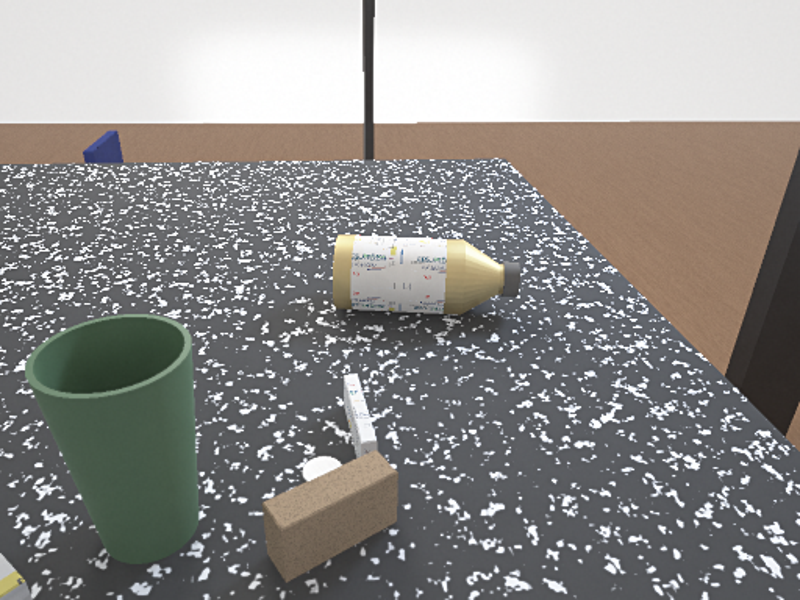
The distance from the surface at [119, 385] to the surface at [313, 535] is 12 centimetres.
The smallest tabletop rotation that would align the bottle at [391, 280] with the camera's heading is 87°.
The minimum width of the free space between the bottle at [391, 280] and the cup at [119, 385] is 20 centimetres.
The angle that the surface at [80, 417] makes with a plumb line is 6°.
